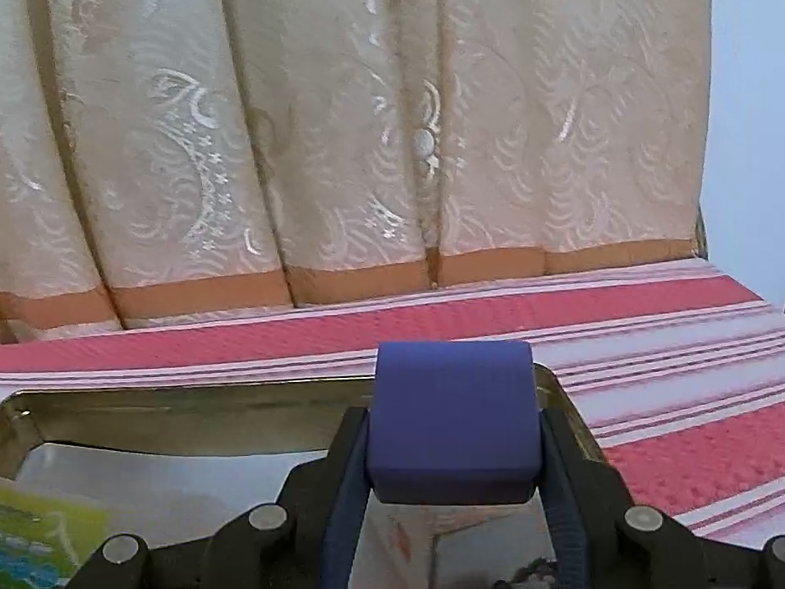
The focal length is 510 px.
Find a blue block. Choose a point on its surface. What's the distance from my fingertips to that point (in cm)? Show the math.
Where the fingertips would meet: pixel (455, 431), depth ~ 12.9 cm
Blue block: pixel (456, 416), depth ~ 11.1 cm
Forward = object depth - fingertip depth = 11.1 - 12.9 = -1.8 cm
Right of the fingertips ~ 0.0 cm
Down from the fingertips ~ -0.9 cm
Total distance = sqrt(forward**2 + right**2 + down**2) = sqrt((-1.8)**2 + 0.0**2 + (-0.9)**2) = 2.0 cm
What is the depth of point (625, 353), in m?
0.32
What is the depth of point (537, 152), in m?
0.37
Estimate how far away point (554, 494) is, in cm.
9.4
